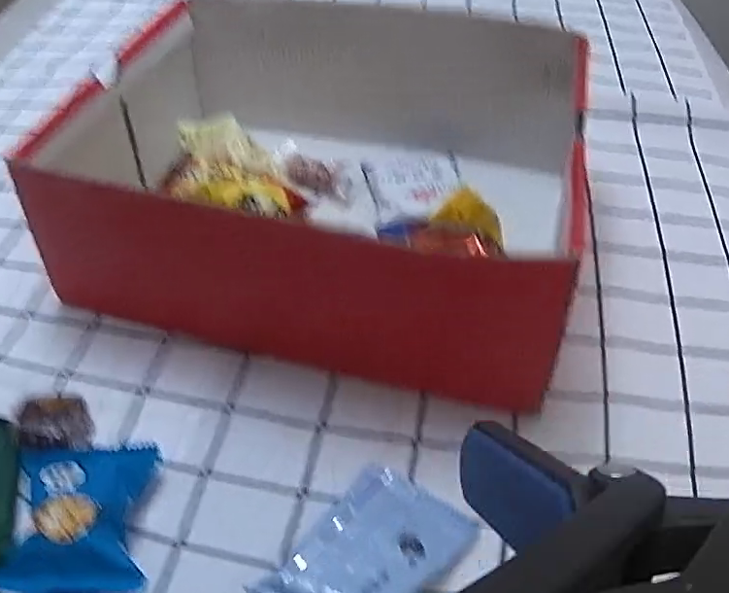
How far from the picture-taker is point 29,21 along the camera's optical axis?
70.5cm

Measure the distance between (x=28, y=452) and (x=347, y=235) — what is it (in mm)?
184

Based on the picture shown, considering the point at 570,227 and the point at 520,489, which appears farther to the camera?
the point at 570,227

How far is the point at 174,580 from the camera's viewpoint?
29.2 cm

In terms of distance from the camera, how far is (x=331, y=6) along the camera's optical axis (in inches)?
17.67

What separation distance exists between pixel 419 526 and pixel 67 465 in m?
0.157

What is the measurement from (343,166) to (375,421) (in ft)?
0.676

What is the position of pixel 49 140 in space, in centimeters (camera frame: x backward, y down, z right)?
(-35.5, -8.4, -16.7)

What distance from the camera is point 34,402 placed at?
12.89 inches

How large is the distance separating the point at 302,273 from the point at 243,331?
6.8cm

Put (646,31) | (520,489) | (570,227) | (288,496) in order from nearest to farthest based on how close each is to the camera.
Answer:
1. (520,489)
2. (570,227)
3. (288,496)
4. (646,31)

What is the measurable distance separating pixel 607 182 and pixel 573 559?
17.68 inches

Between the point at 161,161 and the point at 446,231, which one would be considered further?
the point at 161,161

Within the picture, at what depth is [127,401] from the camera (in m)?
0.358

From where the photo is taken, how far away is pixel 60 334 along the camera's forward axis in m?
0.389

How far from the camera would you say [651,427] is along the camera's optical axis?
34.8 cm

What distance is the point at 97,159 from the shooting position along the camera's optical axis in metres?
0.405

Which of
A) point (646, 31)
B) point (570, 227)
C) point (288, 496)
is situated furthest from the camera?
point (646, 31)

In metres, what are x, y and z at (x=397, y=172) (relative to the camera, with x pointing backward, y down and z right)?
(-0.464, -0.079, 0.022)

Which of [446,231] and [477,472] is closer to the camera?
[477,472]

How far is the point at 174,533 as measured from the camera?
30.8 centimetres

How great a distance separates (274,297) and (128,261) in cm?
8.1

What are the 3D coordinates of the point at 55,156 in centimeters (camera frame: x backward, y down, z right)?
(-36.2, -7.6, -16.6)
